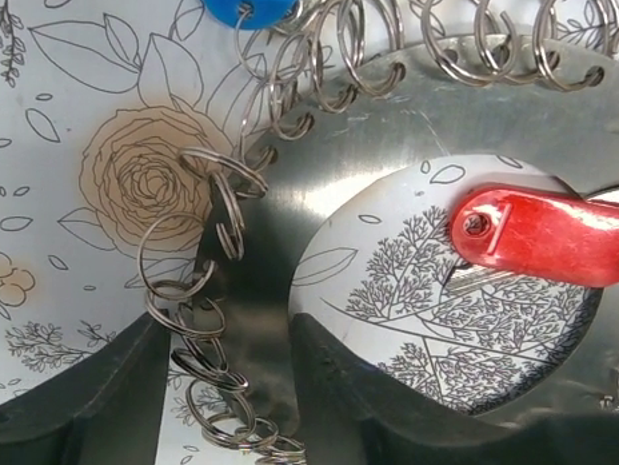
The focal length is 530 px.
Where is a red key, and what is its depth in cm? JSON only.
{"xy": [554, 235], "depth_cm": 13.2}
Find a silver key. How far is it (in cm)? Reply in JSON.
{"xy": [467, 278], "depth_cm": 14.5}
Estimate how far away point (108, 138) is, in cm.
12.8
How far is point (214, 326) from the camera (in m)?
0.15
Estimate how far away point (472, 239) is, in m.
0.14
